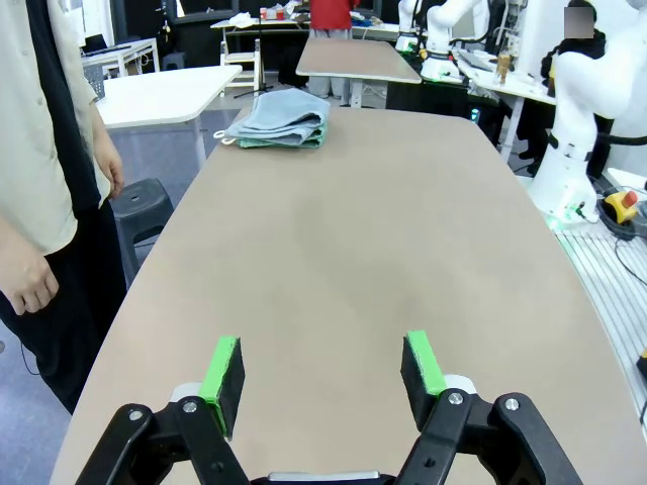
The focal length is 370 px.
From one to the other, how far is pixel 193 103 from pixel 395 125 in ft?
1.853

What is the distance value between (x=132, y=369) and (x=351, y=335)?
22.8 cm

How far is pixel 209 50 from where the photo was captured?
145.00 inches

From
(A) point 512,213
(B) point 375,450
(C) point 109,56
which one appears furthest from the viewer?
(C) point 109,56

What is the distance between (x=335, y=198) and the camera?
22.02 inches

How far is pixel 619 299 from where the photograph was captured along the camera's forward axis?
0.587 meters

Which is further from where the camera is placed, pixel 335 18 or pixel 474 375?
pixel 335 18

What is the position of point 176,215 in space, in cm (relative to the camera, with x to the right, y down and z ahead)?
(-21.9, -5.0, 52.1)

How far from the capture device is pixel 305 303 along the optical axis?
400mm

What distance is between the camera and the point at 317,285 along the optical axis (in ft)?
1.382

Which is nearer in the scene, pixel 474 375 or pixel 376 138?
pixel 474 375

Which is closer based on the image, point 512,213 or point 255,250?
point 255,250

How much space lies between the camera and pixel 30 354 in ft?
4.032

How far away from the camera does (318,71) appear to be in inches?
62.50

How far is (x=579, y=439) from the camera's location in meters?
0.263

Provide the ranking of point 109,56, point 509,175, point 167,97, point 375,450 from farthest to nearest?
point 109,56, point 167,97, point 509,175, point 375,450

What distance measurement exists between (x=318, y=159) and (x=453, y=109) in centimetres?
150.2

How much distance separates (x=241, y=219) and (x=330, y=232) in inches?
5.10

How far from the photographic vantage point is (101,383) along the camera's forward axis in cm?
30.7

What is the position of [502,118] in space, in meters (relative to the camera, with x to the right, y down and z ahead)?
(1.295, -0.934, 2.297)

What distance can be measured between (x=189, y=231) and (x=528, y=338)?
456 millimetres

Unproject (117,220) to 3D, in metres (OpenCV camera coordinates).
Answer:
(-0.801, -0.111, 1.286)

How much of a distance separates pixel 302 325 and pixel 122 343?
7.80 inches
